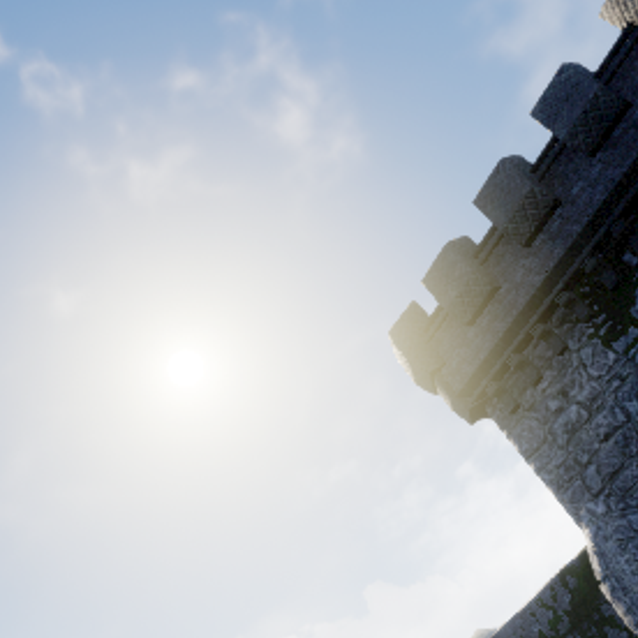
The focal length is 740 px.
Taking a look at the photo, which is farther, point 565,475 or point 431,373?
point 431,373

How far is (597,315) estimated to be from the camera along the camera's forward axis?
676 inches

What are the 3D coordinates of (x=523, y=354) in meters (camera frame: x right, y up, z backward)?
(4.99, -0.85, -18.63)

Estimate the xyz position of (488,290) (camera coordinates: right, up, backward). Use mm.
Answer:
(4138, 755, -18579)

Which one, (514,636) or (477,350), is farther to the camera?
(514,636)

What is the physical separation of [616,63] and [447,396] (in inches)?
352

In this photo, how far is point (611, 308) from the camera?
16923mm

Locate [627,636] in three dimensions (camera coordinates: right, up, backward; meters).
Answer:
(7.67, -7.95, -19.25)

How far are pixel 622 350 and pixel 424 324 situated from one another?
5.61m

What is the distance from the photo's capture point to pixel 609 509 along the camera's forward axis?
1674 centimetres

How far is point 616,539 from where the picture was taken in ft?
53.6

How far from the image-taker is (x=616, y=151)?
1637cm

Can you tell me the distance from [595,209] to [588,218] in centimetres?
25

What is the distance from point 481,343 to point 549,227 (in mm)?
3357

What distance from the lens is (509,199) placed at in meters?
17.9

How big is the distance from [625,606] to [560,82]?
1146cm

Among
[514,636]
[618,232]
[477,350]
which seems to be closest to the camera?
[618,232]

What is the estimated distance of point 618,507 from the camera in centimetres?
1662

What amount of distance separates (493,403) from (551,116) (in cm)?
720

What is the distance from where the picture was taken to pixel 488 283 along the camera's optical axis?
18.5 m

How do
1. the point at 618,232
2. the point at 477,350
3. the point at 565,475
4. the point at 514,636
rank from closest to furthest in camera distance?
the point at 618,232 → the point at 565,475 → the point at 477,350 → the point at 514,636

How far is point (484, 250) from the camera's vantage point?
19119 mm
